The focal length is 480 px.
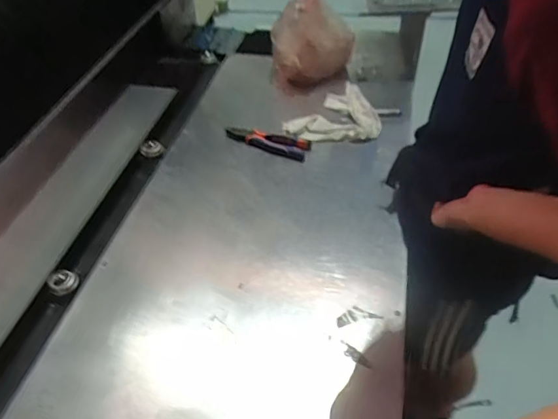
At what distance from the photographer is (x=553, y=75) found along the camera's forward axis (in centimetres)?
65.0

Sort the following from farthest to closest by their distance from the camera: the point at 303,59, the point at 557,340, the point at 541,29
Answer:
the point at 557,340 > the point at 303,59 > the point at 541,29

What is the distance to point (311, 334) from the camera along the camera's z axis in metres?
0.727

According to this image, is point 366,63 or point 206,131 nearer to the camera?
point 206,131

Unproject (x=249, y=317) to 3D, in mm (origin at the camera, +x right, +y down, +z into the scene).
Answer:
(-45, 165, 736)

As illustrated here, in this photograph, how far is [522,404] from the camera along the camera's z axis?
152.5cm

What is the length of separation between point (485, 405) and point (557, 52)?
1.193 meters

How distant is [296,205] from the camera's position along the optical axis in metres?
0.877

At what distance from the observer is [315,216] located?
86.2 cm

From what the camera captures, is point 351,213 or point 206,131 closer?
point 351,213

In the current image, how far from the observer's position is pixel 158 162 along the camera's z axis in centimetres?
98.9

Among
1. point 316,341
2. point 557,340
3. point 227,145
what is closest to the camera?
point 316,341

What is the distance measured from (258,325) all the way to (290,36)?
67.4cm

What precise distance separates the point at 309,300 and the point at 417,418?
941 millimetres

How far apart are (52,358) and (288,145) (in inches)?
22.40

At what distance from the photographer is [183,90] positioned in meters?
1.179

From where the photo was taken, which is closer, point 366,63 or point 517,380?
point 366,63

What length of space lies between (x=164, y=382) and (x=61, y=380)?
14.0 cm

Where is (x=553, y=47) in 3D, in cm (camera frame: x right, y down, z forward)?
(33.9, -20.0, 60.9)

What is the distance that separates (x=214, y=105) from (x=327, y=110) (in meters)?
0.252

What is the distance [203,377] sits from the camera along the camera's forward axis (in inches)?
26.55

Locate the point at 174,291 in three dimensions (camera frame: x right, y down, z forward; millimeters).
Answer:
(-168, 131, 766)

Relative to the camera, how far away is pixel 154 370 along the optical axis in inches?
26.50
